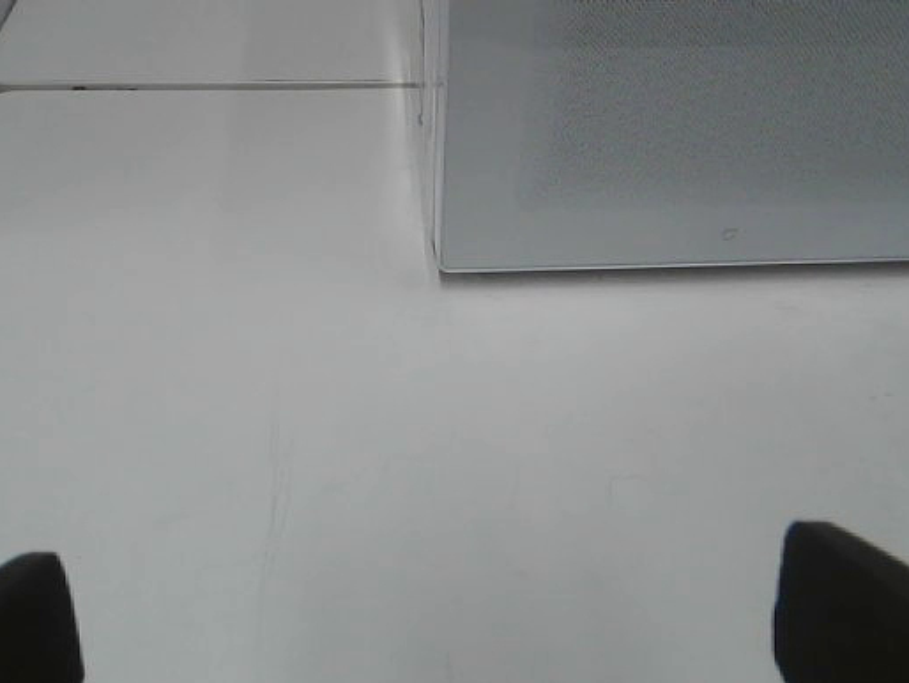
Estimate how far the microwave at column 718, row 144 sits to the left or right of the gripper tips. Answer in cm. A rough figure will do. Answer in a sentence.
The lateral offset of the microwave at column 718, row 144 from the gripper fingertips is 16 centimeters to the right.
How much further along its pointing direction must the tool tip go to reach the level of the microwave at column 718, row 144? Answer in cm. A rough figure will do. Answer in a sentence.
In the gripper's forward direction, the gap from the tips to the microwave at column 718, row 144 measures 39 centimeters.
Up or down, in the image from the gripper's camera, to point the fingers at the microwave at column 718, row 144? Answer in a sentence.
In my own camera frame, to point at the microwave at column 718, row 144 I have to go up.
